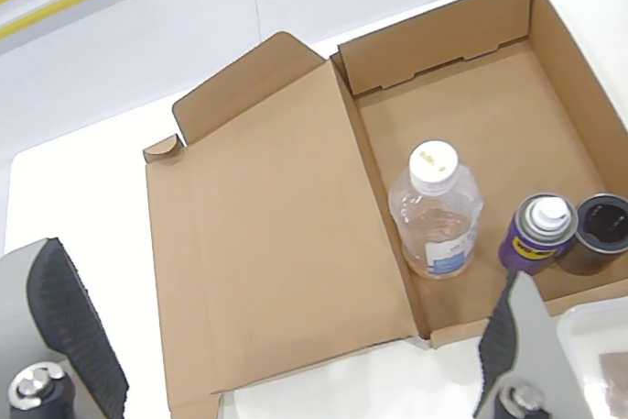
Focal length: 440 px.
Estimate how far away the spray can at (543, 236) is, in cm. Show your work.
Real size ≈ 4.4 cm
Edges: (511, 223), (567, 247)
Size in pixels = √((567 - 511)² + (247 - 223)²) = 61 px
Distance from the camera = focal length · real size / size in pixels = 440 · 4.4 / 61 = 31.7 cm
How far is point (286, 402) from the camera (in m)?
0.442
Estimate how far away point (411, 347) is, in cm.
42.6
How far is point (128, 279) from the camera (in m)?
0.535
